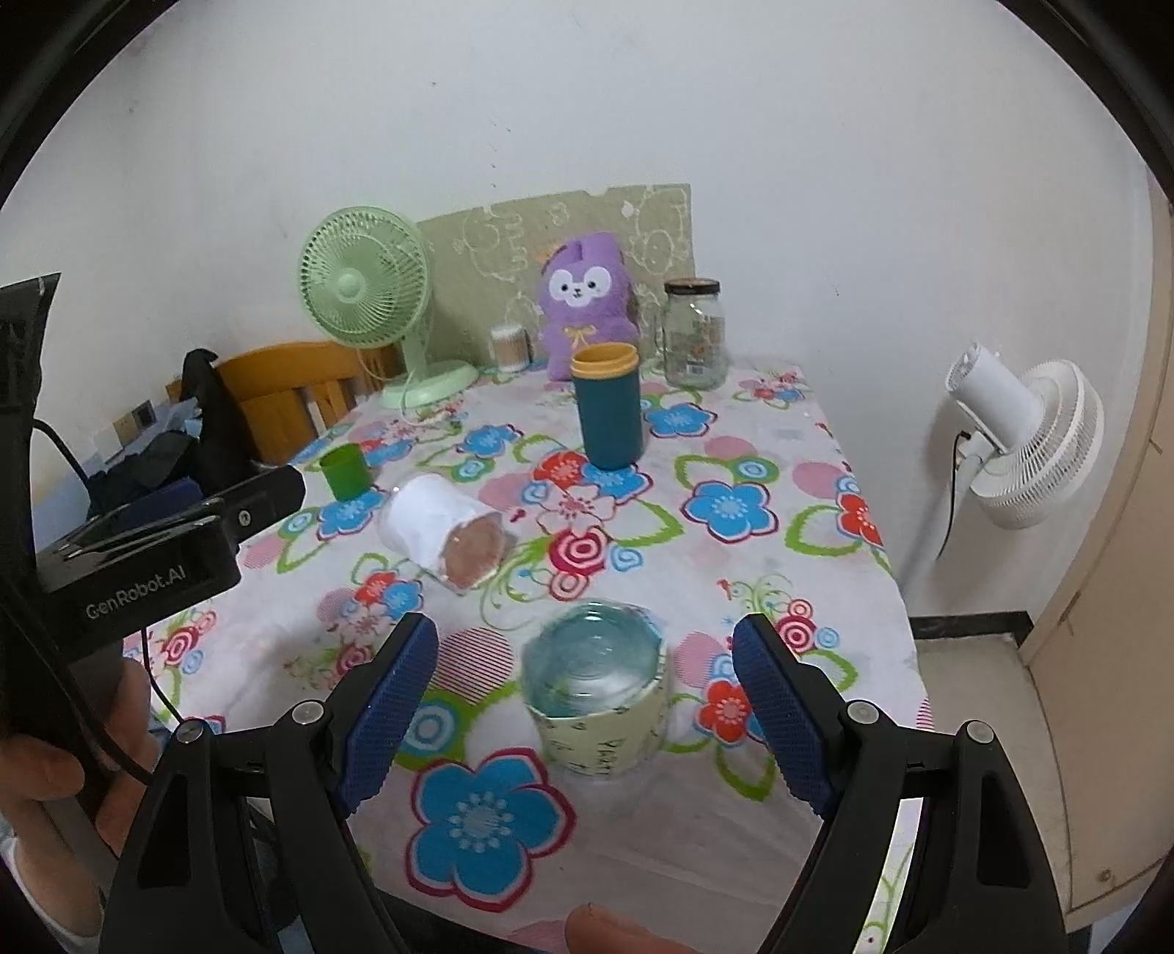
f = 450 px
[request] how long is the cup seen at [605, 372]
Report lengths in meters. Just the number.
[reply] 0.121
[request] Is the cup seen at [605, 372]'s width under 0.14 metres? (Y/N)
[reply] Y
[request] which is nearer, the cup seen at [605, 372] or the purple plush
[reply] cup
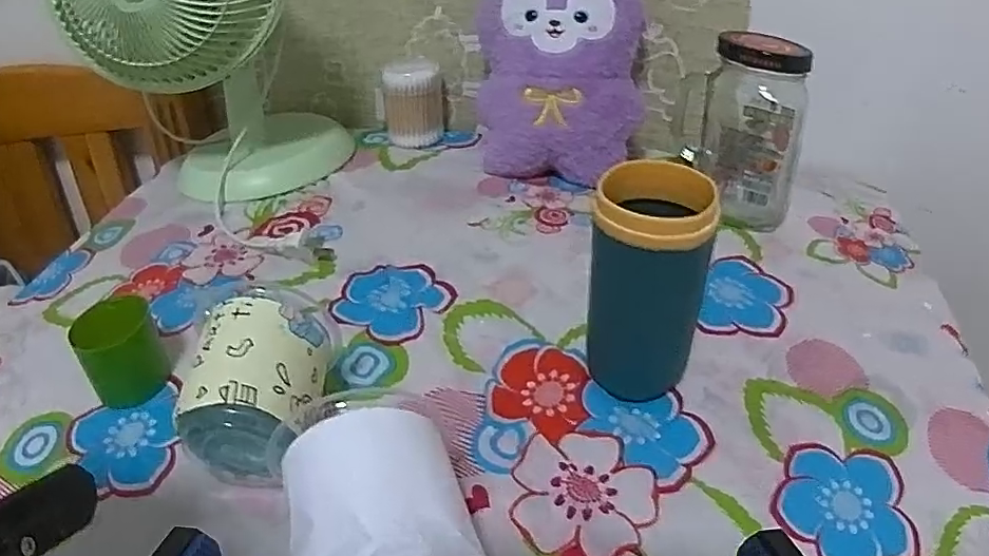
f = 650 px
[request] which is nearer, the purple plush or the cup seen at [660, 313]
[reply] cup
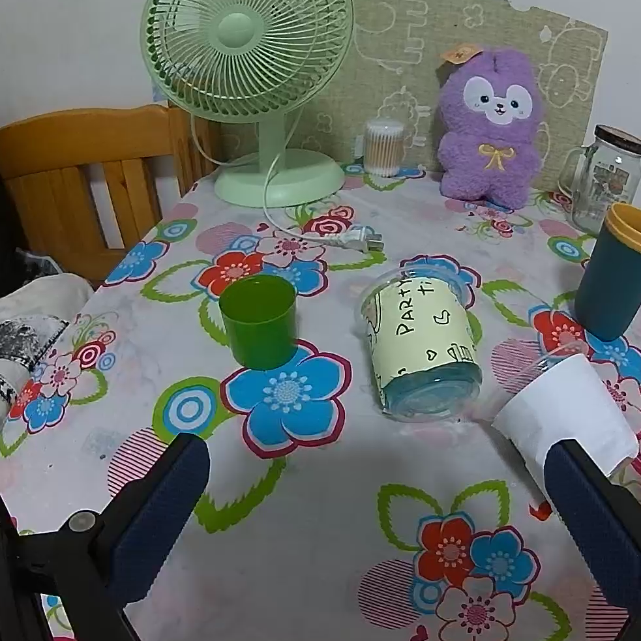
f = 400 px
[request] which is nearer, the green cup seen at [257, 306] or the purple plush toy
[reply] green cup
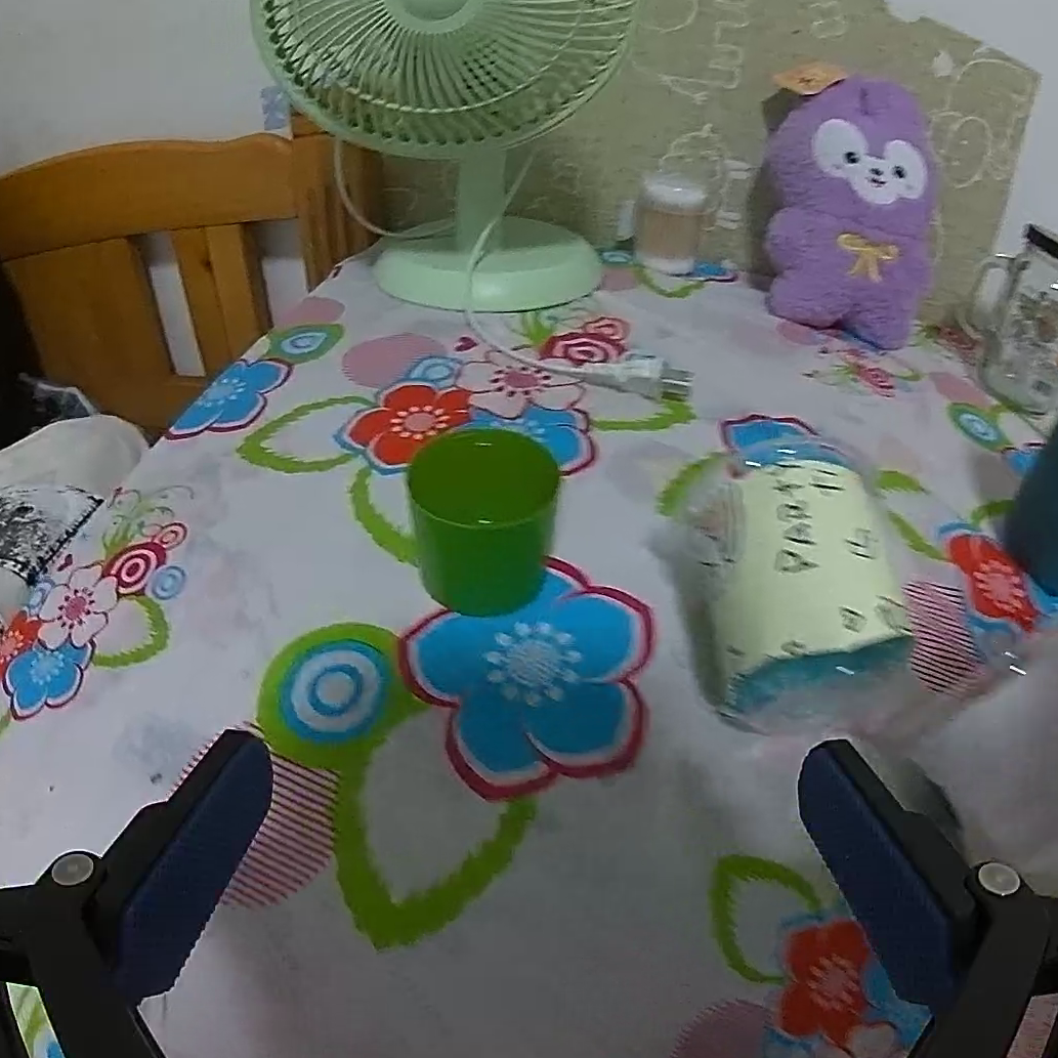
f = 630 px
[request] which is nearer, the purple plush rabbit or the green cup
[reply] green cup
